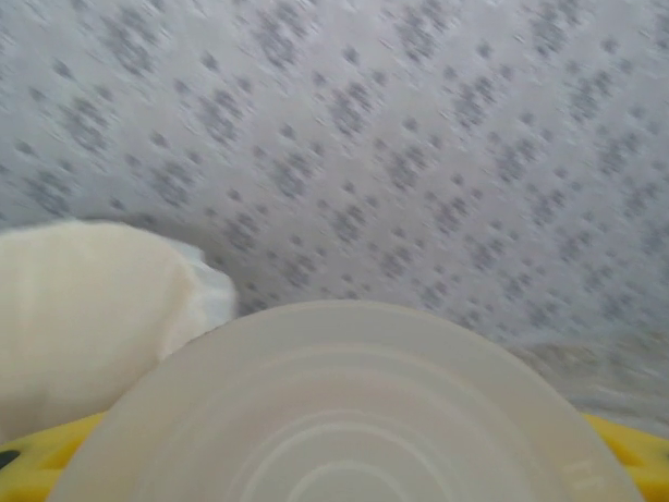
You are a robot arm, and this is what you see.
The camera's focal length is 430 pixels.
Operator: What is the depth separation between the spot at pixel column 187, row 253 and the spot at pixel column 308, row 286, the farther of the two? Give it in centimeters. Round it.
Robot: 20
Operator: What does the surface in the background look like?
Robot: It is a pale grey surface with a repeating darker floral pattern.
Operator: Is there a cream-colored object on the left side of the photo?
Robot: Yes, there is a cream-colored object on the left.
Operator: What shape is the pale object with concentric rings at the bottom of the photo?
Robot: Round, like a disk
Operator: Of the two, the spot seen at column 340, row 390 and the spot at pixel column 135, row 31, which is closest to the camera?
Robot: spot seen at column 340, row 390
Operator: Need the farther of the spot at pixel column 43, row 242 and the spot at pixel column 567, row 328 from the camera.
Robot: spot at pixel column 567, row 328
